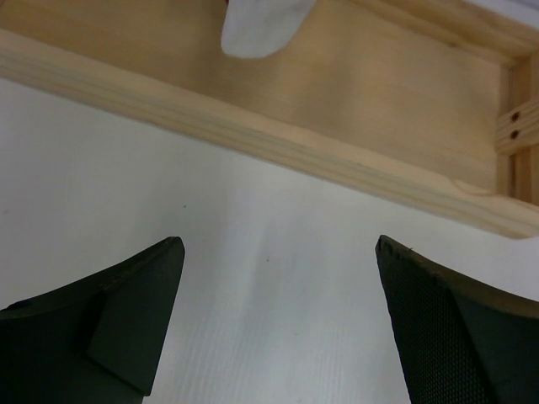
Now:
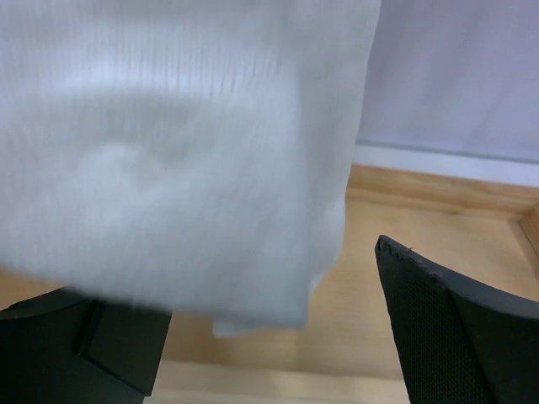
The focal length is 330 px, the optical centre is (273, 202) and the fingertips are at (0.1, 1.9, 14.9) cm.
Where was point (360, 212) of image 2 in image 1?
[361, 20]
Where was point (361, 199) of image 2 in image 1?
[366, 6]
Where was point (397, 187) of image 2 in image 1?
[406, 0]
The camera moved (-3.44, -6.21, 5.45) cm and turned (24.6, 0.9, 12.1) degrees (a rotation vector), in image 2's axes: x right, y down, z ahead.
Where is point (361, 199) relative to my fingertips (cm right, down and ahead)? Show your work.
Match in image 1: (366, 6)
Lens distortion: small
With the camera's turn undone = (366, 6) rotated by (-24.6, -0.9, -12.1) degrees = (324, 154)
Parallax in y = 154 − 199 = -45 px
Pixels from centre = 154 − 202 = -48 px
Depth = (focal length × move down − pixels from centre × move ahead) ÷ parallax = (330 × (-6.21) − (-48) × 5.45) ÷ (-45) = (-2049.3 − (-261.6)) ÷ (-45) = -1787.7 ÷ (-45) = 39.7 cm
Right of the camera = (x − centre x) × depth ÷ focal length = (361 − 273) × 39.7 ÷ 330 = 10.6 cm
Down from the camera = (y − centre y) × depth ÷ focal length = (199 − 202) × 39.7 ÷ 330 = -0.4 cm
From the fingertips = (right, down, depth) − fingertips = (10.6, -0.4, 39.7) − (0.1, 1.9, 14.9) = (10.5, -2.3, 24.8) cm
Between the fingers? no
